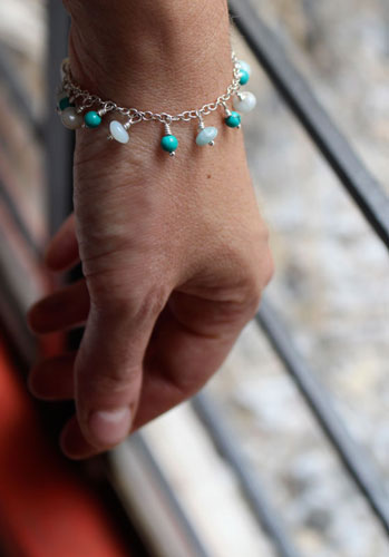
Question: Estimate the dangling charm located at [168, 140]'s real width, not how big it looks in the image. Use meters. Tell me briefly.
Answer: Maybe 0.005 m.

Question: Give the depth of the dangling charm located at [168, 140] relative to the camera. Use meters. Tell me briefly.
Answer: It's roughly 0.306 m from the lens.

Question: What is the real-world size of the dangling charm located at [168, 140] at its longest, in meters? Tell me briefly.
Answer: I'd say 0.011 m.

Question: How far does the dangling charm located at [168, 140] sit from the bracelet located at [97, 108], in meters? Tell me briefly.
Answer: Just about 0.028 m.

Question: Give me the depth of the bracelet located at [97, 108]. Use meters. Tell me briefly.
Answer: Estimated at 0.315 m.

